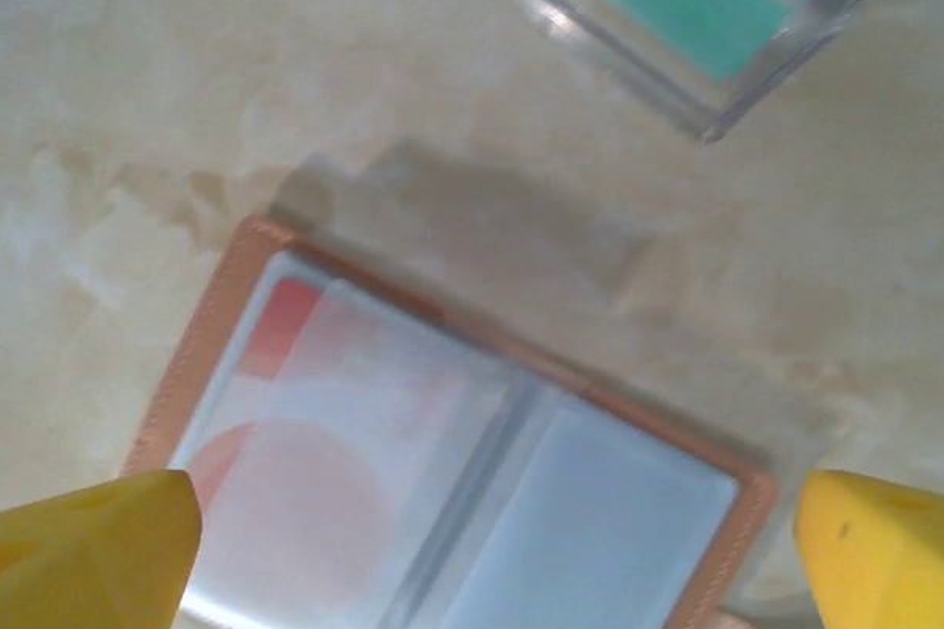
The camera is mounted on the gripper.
### The open card holder at pixel [448, 498]: which way does the pale card at pixel [292, 467] have to move to get there, right or left?
right

### Is a 0.1 m forward movement of the gripper going to overshoot the open card holder at pixel [448, 498] with the fingertips? (Y/N)
Y

